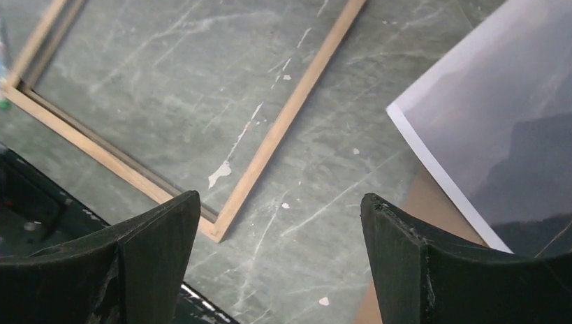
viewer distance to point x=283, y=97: 13 inches
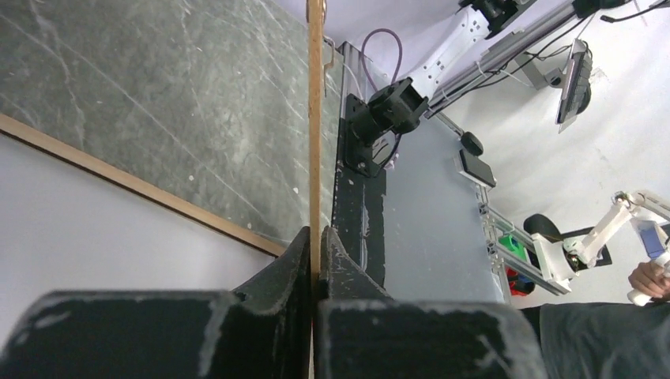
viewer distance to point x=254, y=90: 22 inches
